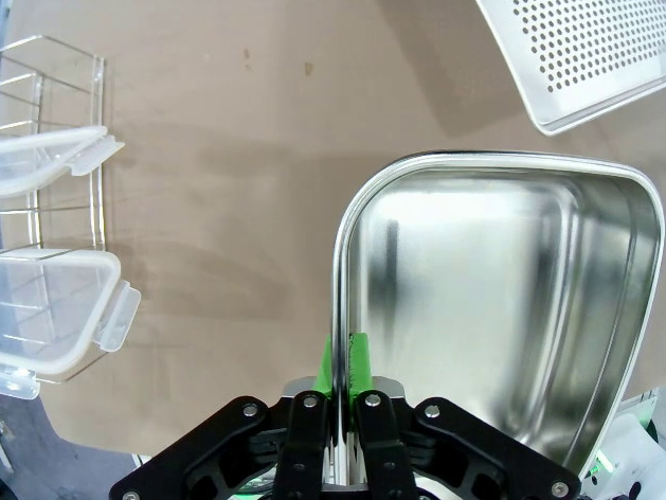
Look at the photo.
Compared with the spot at pixel (87, 405), is the spot at pixel (217, 47) closer to the camera?
Answer: Yes
What is the distance between the camera and the spot at pixel (229, 68)? Round it.
Answer: 12 inches
Estimate depth: the spot at pixel (109, 76). Round it.
Answer: 12 inches
distance camera the spot at pixel (146, 117)
Round it.
Answer: 12 inches
What depth does the camera see the spot at pixel (327, 190) at? Round it.
Answer: 13 inches
